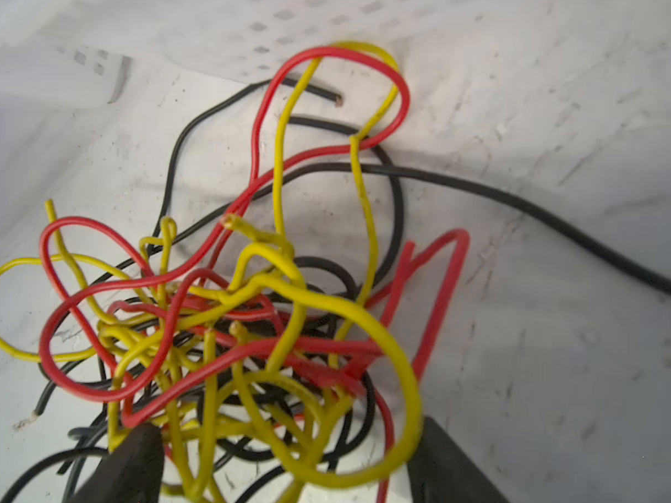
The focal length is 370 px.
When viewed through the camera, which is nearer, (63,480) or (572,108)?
(572,108)

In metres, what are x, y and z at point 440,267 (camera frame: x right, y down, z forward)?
(0.032, 0.004, 0.124)

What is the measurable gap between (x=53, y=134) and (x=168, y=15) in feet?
0.922

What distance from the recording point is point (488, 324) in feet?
0.381

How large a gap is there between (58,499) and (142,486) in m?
0.206

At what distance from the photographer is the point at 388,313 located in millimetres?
115

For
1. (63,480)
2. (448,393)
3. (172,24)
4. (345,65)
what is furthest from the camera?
(63,480)

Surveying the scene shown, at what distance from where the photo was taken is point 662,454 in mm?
98

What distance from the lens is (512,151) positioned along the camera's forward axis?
0.385ft

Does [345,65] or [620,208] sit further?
[345,65]

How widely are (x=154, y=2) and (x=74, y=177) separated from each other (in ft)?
0.765

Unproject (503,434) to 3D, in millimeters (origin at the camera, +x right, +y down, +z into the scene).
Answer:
(44, 46, 112)

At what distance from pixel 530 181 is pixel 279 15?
0.084 meters

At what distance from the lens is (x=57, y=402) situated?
0.228 m

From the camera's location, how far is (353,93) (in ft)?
0.475

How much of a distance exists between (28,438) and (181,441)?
24.3 centimetres

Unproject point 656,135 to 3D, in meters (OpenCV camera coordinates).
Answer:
(0.078, -0.027, 0.103)

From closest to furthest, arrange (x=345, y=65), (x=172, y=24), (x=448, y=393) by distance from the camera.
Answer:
(x=172, y=24) → (x=448, y=393) → (x=345, y=65)

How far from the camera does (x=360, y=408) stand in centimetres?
12.9

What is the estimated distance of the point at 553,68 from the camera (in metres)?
0.115

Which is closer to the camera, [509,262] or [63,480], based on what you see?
[509,262]

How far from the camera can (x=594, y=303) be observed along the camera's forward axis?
4.16 inches

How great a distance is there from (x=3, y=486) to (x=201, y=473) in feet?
0.949
